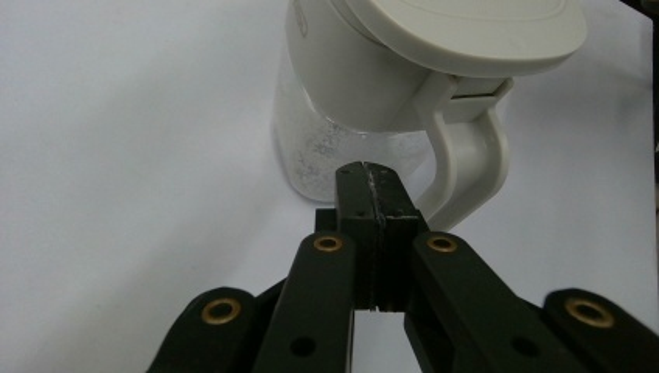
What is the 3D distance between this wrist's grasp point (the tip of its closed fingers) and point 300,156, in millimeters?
42

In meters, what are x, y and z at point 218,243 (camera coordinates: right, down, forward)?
(-0.051, 0.026, 0.156)

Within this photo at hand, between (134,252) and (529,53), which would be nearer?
(529,53)

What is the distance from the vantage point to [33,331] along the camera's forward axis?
12.6 centimetres

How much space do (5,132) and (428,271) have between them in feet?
0.64

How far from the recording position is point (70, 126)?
0.535 feet

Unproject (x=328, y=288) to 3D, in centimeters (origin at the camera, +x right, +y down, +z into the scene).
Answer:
(0.0, 1.8, 6.1)

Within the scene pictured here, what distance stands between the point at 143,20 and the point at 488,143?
20.6 cm

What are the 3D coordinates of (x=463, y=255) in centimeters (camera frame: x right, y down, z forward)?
(2.8, 1.4, 7.0)

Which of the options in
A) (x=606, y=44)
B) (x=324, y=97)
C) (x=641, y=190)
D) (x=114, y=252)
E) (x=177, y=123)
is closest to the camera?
(x=324, y=97)

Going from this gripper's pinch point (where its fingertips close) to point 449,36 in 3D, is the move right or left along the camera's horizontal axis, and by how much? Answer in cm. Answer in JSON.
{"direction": "right", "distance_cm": 1.7}

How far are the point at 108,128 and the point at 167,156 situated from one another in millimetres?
32

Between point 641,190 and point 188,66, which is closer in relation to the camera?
point 188,66

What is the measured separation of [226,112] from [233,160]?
0.03 metres

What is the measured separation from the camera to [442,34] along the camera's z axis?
76 millimetres

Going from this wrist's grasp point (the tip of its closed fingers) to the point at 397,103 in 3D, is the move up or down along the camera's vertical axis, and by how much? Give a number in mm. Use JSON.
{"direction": "up", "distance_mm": 27}

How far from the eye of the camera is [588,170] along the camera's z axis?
234 mm

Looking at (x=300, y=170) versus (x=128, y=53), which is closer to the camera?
(x=300, y=170)

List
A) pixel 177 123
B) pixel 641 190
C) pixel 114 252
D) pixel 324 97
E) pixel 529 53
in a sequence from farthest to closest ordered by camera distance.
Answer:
pixel 641 190 > pixel 177 123 > pixel 114 252 > pixel 324 97 > pixel 529 53

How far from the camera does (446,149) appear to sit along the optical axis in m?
0.09

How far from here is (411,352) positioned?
0.507 feet

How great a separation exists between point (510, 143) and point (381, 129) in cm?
15.2

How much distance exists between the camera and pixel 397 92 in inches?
3.82

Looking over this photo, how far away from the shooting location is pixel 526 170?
0.723 feet

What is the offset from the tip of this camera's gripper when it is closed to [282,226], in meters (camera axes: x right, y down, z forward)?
(-0.033, 0.018, 0.055)

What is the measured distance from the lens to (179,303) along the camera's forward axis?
0.14 m

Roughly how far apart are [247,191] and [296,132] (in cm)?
4.9
